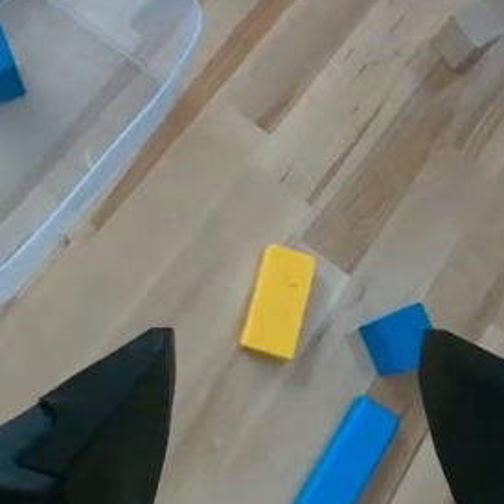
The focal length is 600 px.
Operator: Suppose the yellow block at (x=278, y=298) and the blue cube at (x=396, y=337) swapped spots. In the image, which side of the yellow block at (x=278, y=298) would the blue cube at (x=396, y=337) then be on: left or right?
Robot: left
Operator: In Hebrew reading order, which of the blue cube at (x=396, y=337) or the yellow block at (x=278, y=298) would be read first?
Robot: the blue cube
